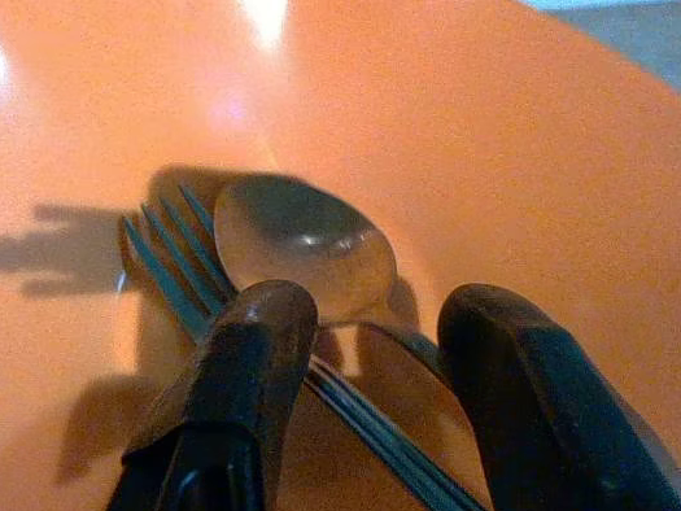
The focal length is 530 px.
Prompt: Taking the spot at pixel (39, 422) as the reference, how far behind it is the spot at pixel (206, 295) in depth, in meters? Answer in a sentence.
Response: It's 0.02 meters farther away.

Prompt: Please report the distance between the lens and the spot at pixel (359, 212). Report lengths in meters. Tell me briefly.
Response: Around 0.14 meters.

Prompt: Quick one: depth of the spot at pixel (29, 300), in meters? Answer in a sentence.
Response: I'd say 0.11 meters.

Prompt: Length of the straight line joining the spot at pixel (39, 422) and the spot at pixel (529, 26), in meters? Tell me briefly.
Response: roughly 0.15 meters

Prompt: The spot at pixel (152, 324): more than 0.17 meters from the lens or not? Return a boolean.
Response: False

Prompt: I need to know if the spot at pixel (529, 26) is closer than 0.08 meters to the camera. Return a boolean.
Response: False

